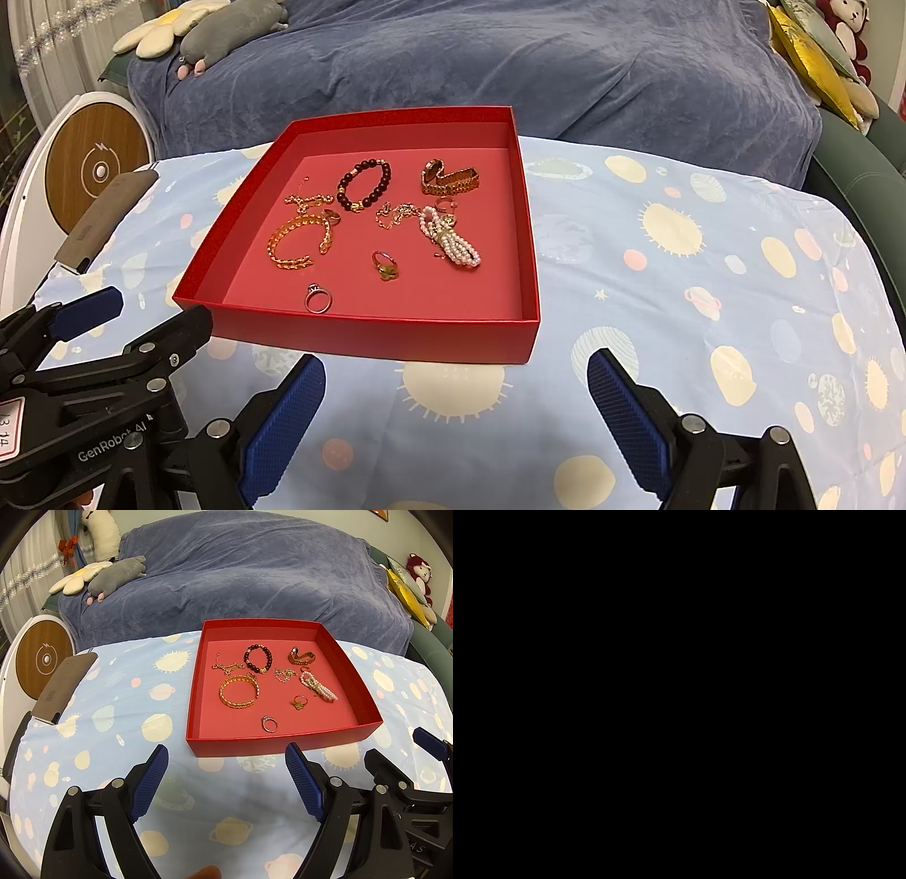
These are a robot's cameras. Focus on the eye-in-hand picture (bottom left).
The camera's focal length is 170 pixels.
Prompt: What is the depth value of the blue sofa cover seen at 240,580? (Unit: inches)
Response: 25.5 inches

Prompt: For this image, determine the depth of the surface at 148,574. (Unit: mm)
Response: 880 millimeters

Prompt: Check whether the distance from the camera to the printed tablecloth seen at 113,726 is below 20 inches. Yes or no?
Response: yes

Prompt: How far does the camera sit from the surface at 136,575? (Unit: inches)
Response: 32.1 inches

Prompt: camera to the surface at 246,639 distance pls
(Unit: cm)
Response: 33.9 centimeters

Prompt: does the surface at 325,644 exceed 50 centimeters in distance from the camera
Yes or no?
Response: no

